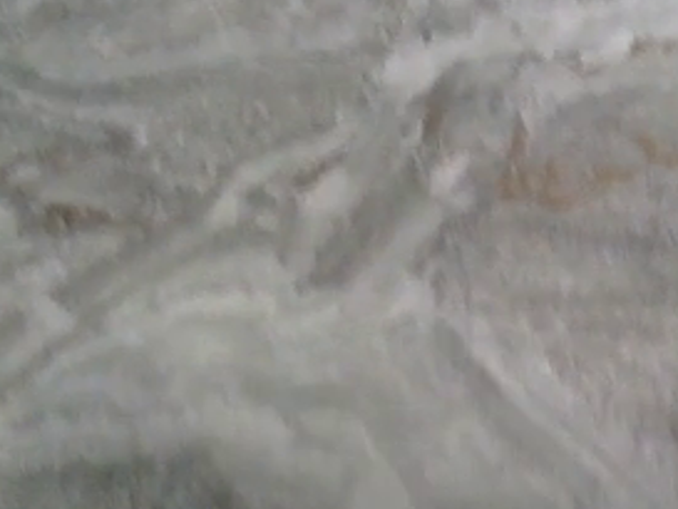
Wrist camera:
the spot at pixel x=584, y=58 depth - 216 mm.
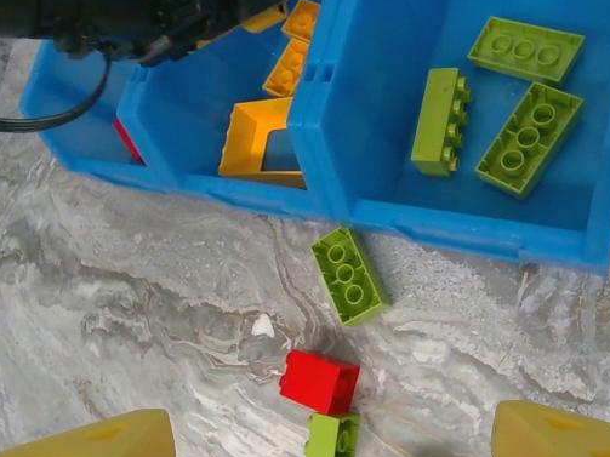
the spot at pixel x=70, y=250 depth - 524 mm.
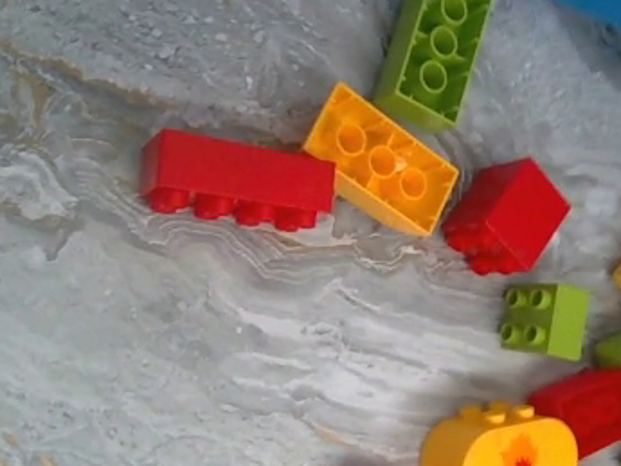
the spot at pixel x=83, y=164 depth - 254 mm.
